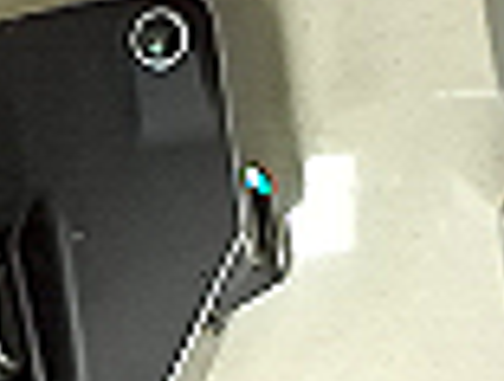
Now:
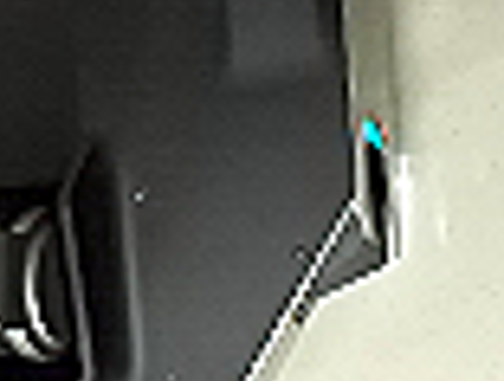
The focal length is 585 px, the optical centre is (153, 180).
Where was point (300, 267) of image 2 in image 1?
[203, 291]
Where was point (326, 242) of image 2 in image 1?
[220, 271]
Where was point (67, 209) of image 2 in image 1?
[16, 253]
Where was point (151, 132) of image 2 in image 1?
[82, 186]
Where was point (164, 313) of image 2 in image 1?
[100, 332]
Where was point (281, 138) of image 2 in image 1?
[182, 189]
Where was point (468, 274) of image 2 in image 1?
[363, 281]
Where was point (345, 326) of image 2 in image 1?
[266, 329]
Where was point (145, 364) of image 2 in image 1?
[87, 376]
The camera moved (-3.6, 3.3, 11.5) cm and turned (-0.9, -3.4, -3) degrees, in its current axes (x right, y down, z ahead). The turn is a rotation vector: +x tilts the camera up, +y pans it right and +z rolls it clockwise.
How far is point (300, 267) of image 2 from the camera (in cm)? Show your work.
Same point in image 1: (203, 291)
Lens distortion: small
Without the rotation = (203, 291) rotated by (0.9, 3.4, 3) degrees = (232, 286)
Shift in x = 232 − 300 = -68 px
Pixels from centre = 232 − 153 = 79 px
Depth = (focal length × move right − pixels from centre × move ahead) / shift = (585 × (-3.6) − 79 × 11.5) / (-68) = (-2106 − 908.5) / (-68) = -3014.5 / (-68) = 44.3 cm
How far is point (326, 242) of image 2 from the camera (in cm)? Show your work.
Same point in image 1: (220, 271)
Lens distortion: small
Without the rotation = (220, 271) rotated by (0.9, 3.4, 3) degrees = (251, 267)
Shift in x = 251 − 326 = -75 px
Pixels from centre = 251 − 153 = 98 px
Depth = (focal length × move right − pixels from centre × move ahead) / shift = (585 × (-3.6) − 98 × 11.5) / (-75) = (-2106 − 1127) / (-75) = -3233 / (-75) = 43.1 cm
